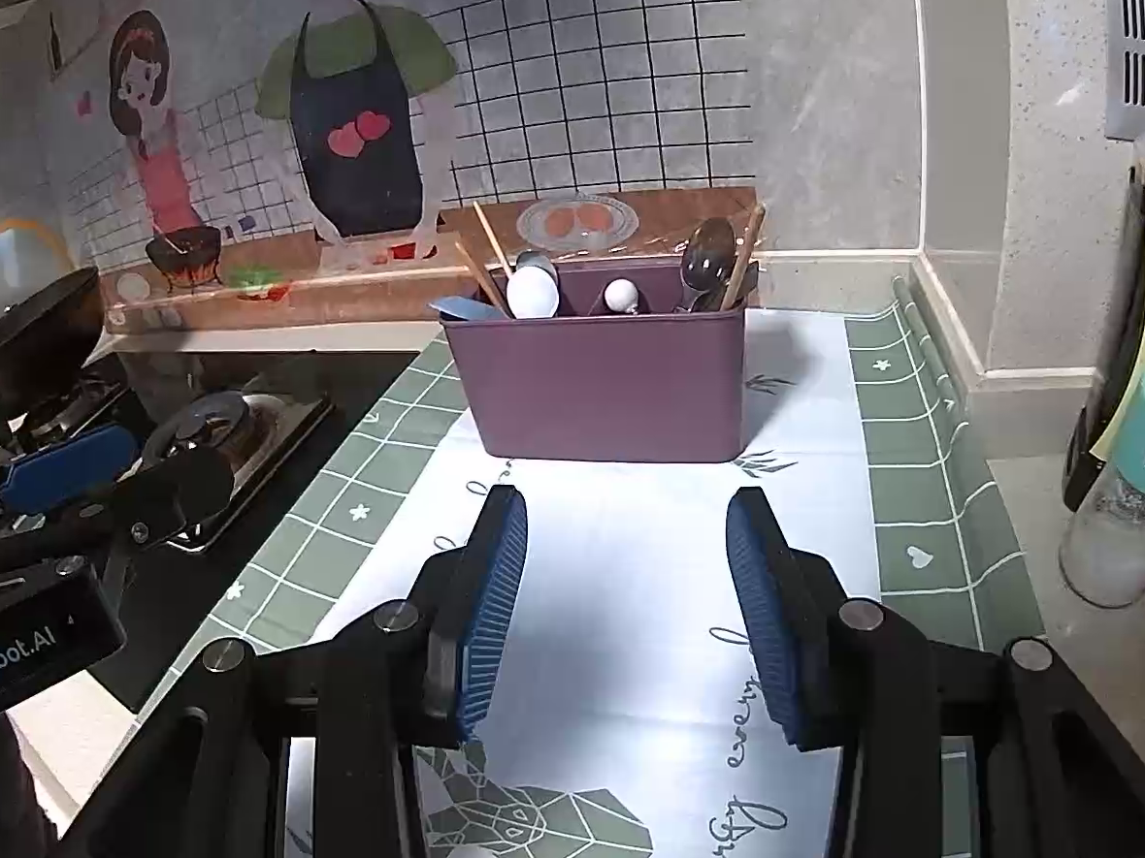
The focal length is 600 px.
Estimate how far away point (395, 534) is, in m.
0.351
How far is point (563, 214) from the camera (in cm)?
54.4
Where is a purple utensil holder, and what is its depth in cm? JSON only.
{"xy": [651, 387], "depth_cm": 35.0}
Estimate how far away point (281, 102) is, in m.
0.541
